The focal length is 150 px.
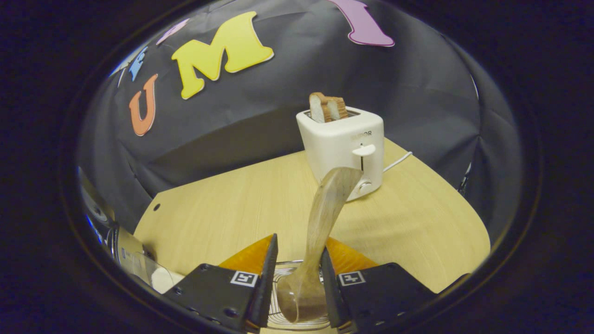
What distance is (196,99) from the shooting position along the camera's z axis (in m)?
0.363

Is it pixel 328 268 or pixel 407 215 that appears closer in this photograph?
pixel 328 268

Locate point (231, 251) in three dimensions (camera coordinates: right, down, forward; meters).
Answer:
(-0.143, 0.196, 0.249)

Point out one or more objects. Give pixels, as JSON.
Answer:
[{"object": "chopstick holder", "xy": [279, 316]}, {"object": "wooden spoon", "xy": [320, 232]}]

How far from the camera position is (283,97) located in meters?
0.373

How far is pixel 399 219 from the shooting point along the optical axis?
22.0 centimetres

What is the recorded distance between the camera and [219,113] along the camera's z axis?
0.400m

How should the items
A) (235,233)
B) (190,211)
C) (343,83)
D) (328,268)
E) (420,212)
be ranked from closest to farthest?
1. (328,268)
2. (420,212)
3. (235,233)
4. (343,83)
5. (190,211)

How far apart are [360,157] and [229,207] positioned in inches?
14.15

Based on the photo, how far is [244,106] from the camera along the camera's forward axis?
39.0cm

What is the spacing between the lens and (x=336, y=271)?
74mm

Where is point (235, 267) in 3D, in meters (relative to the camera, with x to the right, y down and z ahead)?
(-0.043, 0.076, 0.075)

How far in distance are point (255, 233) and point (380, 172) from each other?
290 mm

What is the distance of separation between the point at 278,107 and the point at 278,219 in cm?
33.9

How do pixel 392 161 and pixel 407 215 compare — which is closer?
pixel 407 215

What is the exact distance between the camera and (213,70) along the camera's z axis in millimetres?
304

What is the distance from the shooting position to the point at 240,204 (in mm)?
374

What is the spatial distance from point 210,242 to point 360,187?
1.186ft
